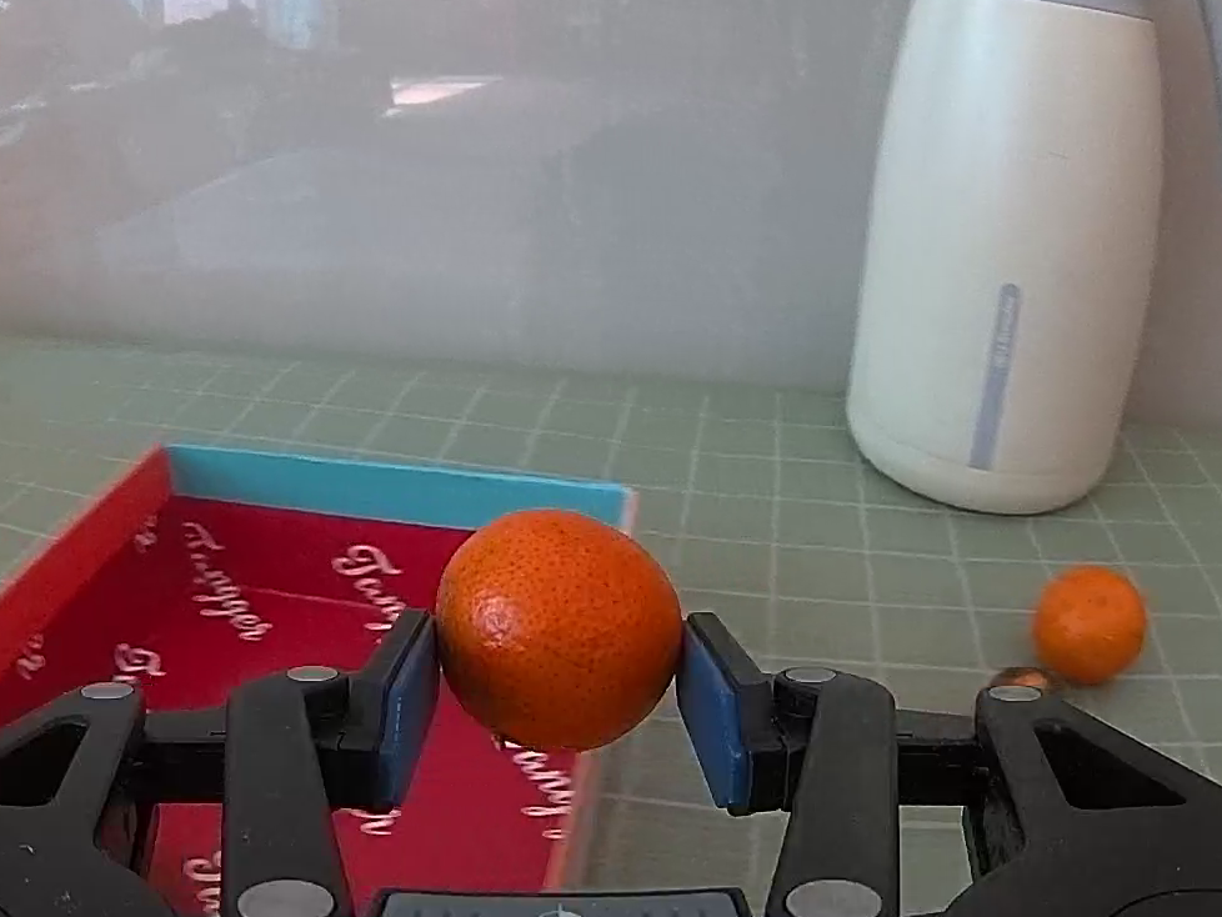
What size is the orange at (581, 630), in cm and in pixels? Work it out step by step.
Physical size ≈ 3.5 cm
Opposite edges: (440, 630), (681, 630)
Size in pixels = 681 - 440 = 241 px
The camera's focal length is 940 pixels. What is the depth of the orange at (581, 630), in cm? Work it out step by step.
Distance from the camera = focal length * physical size / size in pixels = 940 * 3.5 / 241 = 13.7 cm
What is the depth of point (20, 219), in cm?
57.6
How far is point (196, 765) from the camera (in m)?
0.09
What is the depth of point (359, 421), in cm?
44.6
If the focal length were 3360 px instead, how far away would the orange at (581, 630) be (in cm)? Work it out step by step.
Distance from the camera = focal length * physical size / size in pixels = 3360 * 3.5 / 241 = 48.8 cm
